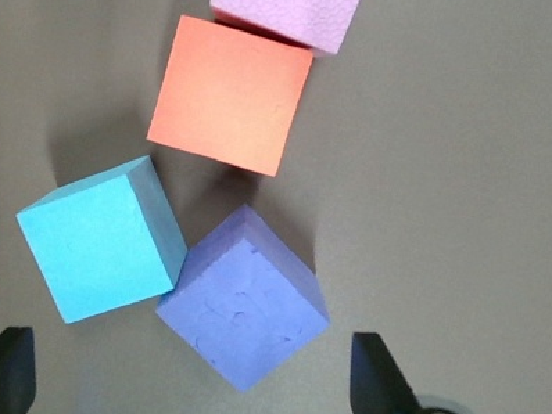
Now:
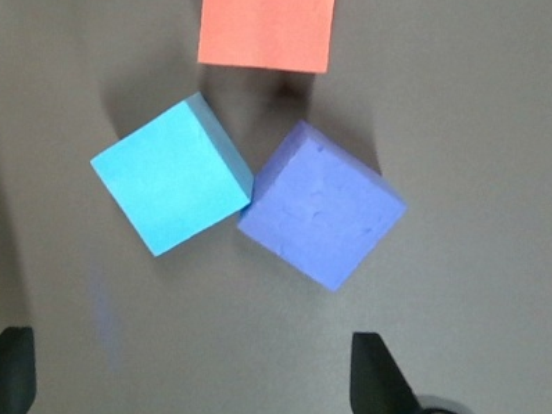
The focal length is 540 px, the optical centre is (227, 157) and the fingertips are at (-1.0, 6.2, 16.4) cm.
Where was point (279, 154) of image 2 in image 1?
[215, 239]
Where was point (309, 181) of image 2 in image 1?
[237, 280]
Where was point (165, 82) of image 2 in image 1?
[118, 136]
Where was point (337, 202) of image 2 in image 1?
[261, 306]
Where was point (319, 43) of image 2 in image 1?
[273, 147]
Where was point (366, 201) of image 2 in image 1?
[290, 311]
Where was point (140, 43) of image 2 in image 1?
[98, 94]
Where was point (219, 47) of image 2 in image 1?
[171, 129]
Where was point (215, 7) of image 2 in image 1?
[175, 88]
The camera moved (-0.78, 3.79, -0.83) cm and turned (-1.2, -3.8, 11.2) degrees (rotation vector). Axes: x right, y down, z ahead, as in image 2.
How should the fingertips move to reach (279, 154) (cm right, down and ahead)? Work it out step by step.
In image 1: (215, 239)
Lens distortion: small
Corrected for the turn = (215, 239) rotated by (1.2, 3.8, -11.2) degrees = (266, 225)
Parallax in y = 225 - 154 = 71 px
Pixels from centre = 225 - 157 = 68 px
Depth = (focal length * move down - pixels from centre * move ahead) / parallax = (540 * 3.79 - 68 * (-0.83)) / 71 = (2046.6 - (-56.44)) / 71 = 2103.04 / 71 = 29.6 cm
Right of the camera = (x - centre x) * depth / focal length = (279 - 227) * 29.6 / 540 = 2.9 cm
Down from the camera = (y - centre y) * depth / focal length = (154 - 157) * 29.6 / 540 = -0.2 cm
From the fingertips = (right, down, depth) - fingertips = (2.9, -0.2, 29.6) - (-1.0, 6.2, 16.4) = (3.9, -6.4, 13.2) cm
Between the fingers? no
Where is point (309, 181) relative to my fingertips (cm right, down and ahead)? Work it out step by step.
In image 1: (237, 280)
Lens distortion: small
Corrected for the turn = (237, 280) rotated by (1.2, 3.8, -11.2) degrees = (295, 261)
Parallax in y = 261 - 181 = 80 px
Pixels from centre = 261 - 157 = 104 px
Depth = (focal length * move down - pixels from centre * move ahead) / parallax = (540 * 3.79 - 104 * (-0.83)) / 80 = (2046.6 - (-86.32)) / 80 = 2132.92 / 80 = 26.7 cm
Right of the camera = (x - centre x) * depth / focal length = (309 - 227) * 26.7 / 540 = 4.1 cm
Down from the camera = (y - centre y) * depth / focal length = (181 - 157) * 26.7 / 540 = 1.2 cm
From the fingertips = (right, down, depth) - fingertips = (4.1, 1.2, 26.7) - (-1.0, 6.2, 16.4) = (5.1, -5.0, 10.3) cm
Between the fingers? no
